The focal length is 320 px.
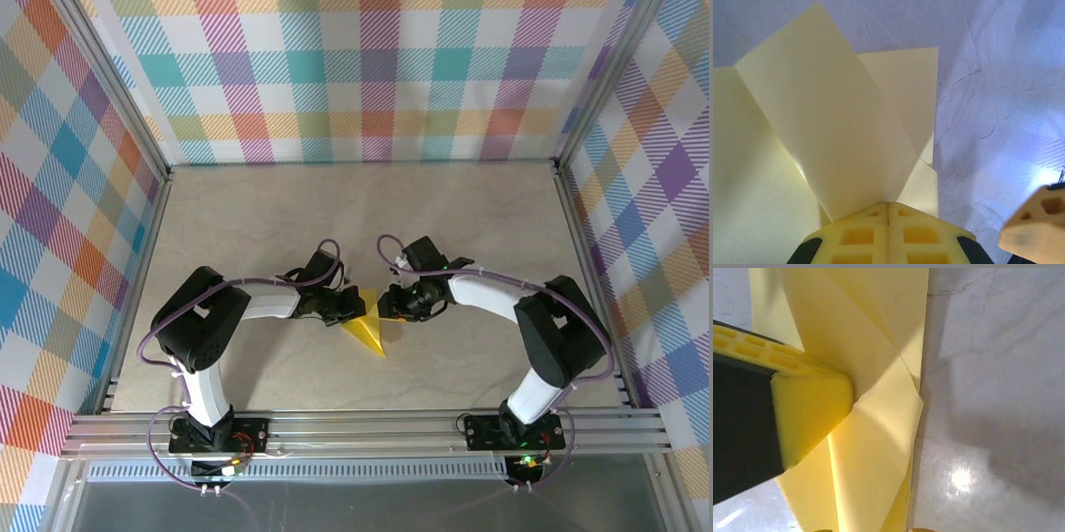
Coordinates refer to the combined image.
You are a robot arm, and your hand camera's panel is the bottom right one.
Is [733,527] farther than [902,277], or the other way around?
[733,527]

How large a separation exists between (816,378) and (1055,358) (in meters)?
0.071

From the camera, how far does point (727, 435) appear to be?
0.095 m

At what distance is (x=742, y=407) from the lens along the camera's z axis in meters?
0.094

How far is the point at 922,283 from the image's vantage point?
10.6 centimetres

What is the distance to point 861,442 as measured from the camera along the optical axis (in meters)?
0.132

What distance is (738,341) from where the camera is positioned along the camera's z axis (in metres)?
0.110

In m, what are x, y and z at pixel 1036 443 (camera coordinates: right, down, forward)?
(0.044, 0.013, 0.098)

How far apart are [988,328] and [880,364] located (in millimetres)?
40

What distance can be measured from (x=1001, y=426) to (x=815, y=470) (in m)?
0.091

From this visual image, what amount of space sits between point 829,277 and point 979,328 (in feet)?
0.199

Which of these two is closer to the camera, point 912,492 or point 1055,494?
point 1055,494

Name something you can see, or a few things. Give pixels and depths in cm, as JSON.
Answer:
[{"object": "paper", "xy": [874, 466], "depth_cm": 13.1}]

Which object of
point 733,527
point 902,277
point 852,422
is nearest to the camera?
point 902,277

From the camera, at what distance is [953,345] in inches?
4.14

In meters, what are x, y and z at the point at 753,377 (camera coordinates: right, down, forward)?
(-0.040, -0.007, 0.092)

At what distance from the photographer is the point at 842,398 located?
0.123 metres

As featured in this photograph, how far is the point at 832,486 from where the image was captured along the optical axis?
0.493 feet
